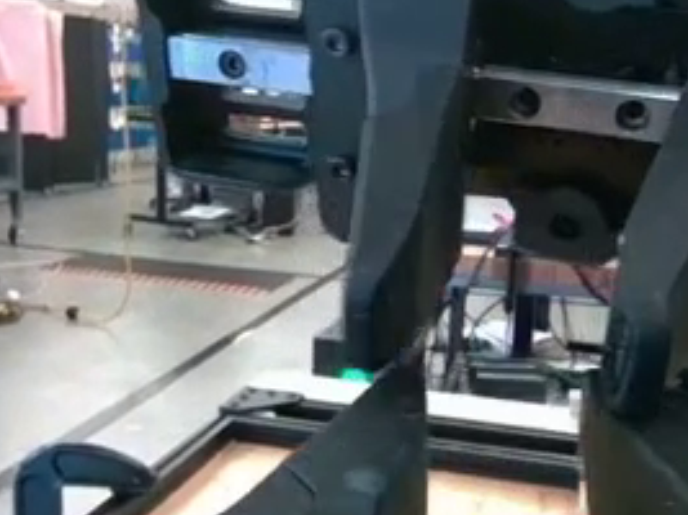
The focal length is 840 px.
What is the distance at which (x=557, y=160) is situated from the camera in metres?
0.164

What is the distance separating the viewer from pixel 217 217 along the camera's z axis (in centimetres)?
617.4

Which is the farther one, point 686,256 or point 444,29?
point 444,29

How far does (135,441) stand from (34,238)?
10.483 feet

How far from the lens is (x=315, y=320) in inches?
170.35

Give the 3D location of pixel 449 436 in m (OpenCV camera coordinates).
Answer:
(0.096, 0.160, 0.740)

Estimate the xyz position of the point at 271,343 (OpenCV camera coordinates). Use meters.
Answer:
(-0.321, 0.401, 3.943)

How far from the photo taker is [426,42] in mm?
131

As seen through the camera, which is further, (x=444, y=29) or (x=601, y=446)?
(x=444, y=29)

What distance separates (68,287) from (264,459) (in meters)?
4.361

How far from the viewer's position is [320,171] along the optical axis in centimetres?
16.1

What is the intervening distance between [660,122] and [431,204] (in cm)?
6.0

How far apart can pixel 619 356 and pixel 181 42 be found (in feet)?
0.385

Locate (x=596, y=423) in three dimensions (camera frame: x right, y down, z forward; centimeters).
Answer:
(2.9, 1.9, 9.4)

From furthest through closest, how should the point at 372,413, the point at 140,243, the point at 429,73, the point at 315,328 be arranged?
1. the point at 140,243
2. the point at 315,328
3. the point at 429,73
4. the point at 372,413

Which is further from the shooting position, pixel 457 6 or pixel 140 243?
pixel 140 243

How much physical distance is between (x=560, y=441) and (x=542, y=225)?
0.594 m

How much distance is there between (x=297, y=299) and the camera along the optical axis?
182.73 inches

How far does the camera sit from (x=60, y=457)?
0.616 m

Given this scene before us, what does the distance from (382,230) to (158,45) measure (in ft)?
0.305

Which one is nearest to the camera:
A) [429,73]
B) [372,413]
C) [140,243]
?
[372,413]

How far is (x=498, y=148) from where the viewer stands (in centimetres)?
16.6

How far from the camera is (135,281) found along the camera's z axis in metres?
5.036
